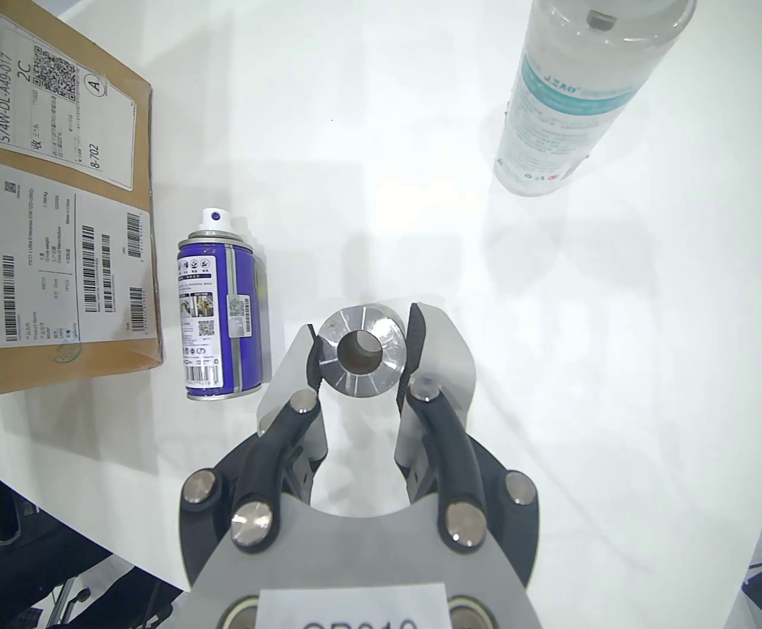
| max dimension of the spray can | 0.117 m |
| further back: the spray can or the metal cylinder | The spray can |
